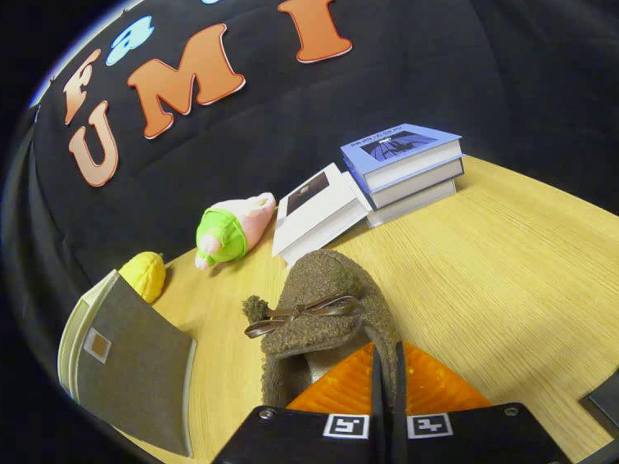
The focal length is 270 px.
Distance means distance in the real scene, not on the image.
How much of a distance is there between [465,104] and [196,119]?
818 millimetres

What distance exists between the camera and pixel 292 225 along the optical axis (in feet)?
1.520

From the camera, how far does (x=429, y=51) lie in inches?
22.56

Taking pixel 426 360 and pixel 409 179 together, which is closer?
pixel 426 360

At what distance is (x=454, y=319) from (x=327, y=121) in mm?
690

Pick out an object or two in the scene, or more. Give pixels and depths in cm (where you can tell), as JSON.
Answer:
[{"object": "white book", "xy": [318, 209], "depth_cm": 44.1}, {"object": "storage box", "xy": [128, 361]}, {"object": "yellow plush toy", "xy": [145, 275]}, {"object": "wooden table", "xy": [529, 286], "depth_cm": 18.3}, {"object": "brown fuzzy shoe", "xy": [320, 295]}]

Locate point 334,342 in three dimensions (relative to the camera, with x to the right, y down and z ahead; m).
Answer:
(0.010, 0.069, 0.135)

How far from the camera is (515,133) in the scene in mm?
642

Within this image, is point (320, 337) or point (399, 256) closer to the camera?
point (320, 337)

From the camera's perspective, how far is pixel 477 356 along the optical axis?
0.162 m

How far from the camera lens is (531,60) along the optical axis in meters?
0.417

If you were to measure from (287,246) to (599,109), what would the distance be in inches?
35.05

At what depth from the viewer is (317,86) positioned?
660 mm

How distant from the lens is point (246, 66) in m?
0.618

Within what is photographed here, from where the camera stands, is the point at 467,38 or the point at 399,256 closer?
the point at 399,256

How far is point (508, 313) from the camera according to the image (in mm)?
176

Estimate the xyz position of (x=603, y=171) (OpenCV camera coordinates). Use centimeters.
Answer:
(83.1, -22.1, 40.5)

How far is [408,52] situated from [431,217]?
646mm
